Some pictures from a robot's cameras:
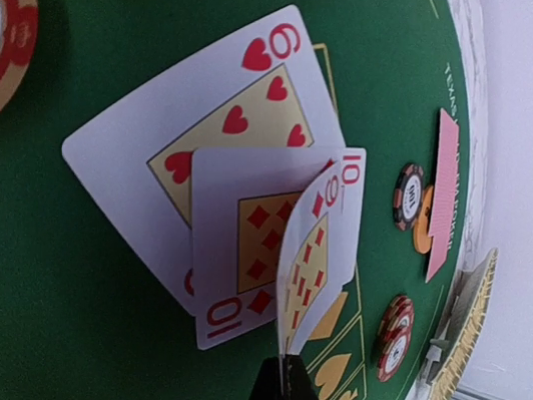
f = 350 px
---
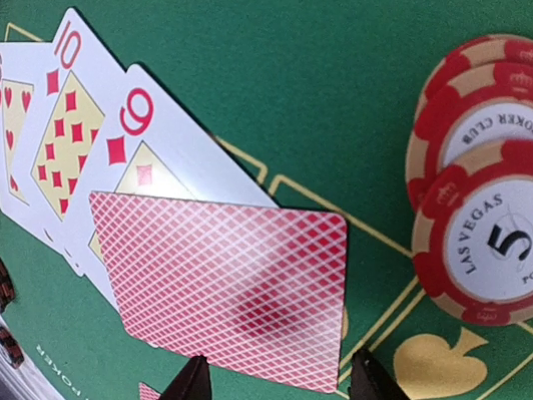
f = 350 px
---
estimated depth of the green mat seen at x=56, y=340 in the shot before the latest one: 2.7in
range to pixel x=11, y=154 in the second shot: 5.1in
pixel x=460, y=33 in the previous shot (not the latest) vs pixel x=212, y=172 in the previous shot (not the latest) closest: pixel x=212, y=172 in the previous shot (not the latest)
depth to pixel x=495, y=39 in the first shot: 12.6in
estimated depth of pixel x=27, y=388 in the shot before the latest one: 2.5in
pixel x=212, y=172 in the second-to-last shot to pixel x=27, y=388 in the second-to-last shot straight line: 3.1in
